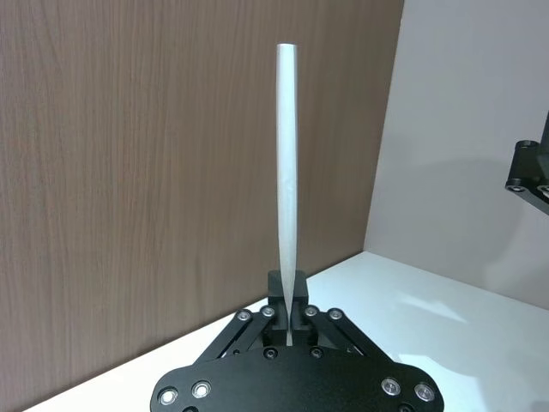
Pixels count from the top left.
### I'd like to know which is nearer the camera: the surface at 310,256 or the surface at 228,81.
the surface at 228,81

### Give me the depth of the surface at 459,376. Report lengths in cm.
around 42.1 cm

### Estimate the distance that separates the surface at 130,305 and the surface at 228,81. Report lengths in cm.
around 27.6 cm

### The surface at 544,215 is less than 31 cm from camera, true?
no

